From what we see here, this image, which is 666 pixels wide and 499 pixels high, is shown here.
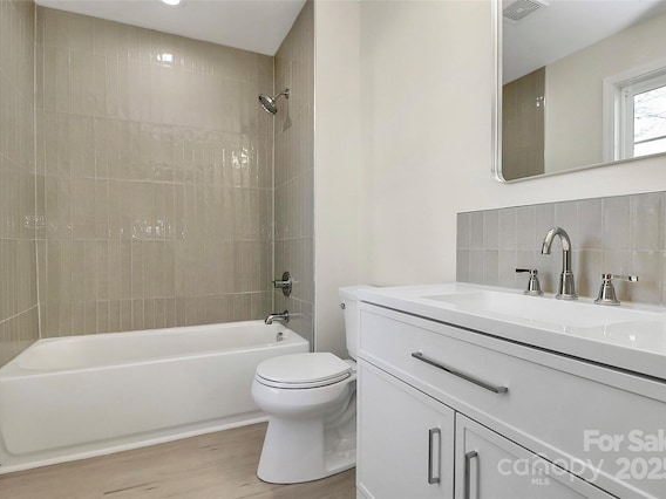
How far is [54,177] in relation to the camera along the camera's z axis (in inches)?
91.8

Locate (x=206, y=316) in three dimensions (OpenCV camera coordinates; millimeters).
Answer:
(-951, 508, 2752)

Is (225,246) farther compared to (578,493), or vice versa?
(225,246)

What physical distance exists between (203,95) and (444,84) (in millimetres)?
1855

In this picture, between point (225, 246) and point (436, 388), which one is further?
point (225, 246)

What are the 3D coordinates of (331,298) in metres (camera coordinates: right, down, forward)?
(-0.01, 0.30, 2.26)

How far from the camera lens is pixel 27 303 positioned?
6.94 ft

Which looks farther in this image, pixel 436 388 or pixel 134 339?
pixel 134 339

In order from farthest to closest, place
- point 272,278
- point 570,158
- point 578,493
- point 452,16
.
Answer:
point 272,278
point 452,16
point 570,158
point 578,493

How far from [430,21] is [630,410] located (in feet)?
5.71

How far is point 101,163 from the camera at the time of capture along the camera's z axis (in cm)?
245

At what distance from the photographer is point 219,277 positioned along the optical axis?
2786mm

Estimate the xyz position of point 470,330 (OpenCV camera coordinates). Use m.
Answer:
(0.31, 0.18, 0.83)

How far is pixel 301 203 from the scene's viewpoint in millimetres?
2412

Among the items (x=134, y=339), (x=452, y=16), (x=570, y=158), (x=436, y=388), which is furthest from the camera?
(x=134, y=339)

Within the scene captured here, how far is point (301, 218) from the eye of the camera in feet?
7.92

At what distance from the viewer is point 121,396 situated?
1.85 meters

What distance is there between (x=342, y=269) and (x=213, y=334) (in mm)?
1048

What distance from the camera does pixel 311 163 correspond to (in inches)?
88.8

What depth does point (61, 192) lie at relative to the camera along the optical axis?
2349 mm

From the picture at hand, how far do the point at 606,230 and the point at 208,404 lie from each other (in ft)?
6.51

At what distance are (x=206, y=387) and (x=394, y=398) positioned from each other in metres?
1.32

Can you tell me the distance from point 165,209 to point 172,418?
1.41 metres
